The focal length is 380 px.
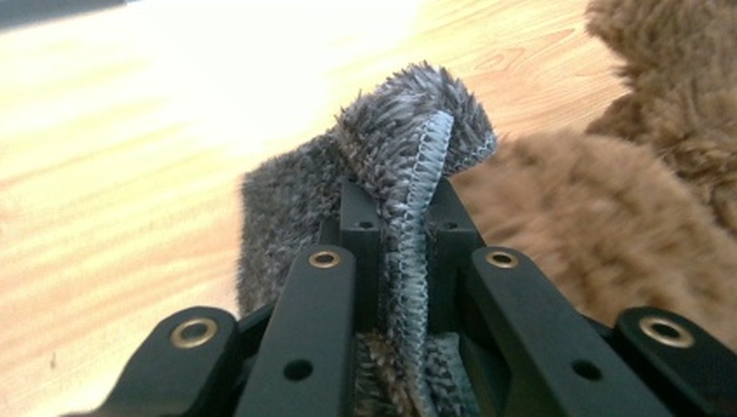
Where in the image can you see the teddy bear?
(610, 216)

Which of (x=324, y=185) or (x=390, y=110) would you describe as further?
(x=324, y=185)

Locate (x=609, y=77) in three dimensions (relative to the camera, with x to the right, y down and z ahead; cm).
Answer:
(21.3, -11.7, 33.2)

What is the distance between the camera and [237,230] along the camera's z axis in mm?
225

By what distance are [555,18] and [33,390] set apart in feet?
1.600

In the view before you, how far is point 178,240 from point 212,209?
27 millimetres

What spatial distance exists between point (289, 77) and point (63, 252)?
0.193 m

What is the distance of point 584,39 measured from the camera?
36.2cm

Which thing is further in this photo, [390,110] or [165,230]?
[165,230]

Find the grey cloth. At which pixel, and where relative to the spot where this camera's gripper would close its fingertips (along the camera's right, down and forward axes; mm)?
[391, 146], offset (1, -11, -10)

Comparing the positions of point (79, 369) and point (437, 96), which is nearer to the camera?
point (437, 96)

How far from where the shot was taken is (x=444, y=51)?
0.336m

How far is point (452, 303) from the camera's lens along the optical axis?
8.4 cm

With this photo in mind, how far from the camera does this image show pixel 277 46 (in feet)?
1.061

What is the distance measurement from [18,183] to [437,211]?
0.900 ft

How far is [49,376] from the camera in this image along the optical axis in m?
0.176

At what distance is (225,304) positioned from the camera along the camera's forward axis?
200 mm

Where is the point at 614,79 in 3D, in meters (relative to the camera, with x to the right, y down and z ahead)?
(0.218, -0.115, 0.332)

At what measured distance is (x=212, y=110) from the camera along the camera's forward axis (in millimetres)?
277
